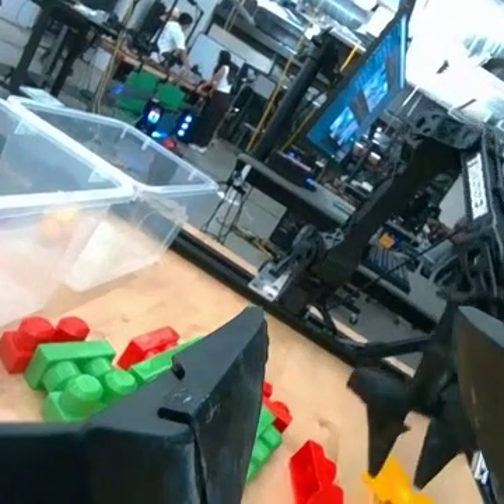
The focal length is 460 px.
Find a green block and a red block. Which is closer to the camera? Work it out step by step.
Green block: pixel (79, 352), depth ~ 38.2 cm
Red block: pixel (311, 468), depth ~ 43.2 cm
Depths: 38.2 < 43.2
Answer: green block
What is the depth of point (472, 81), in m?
4.898
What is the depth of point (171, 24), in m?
4.135
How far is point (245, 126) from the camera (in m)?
4.688
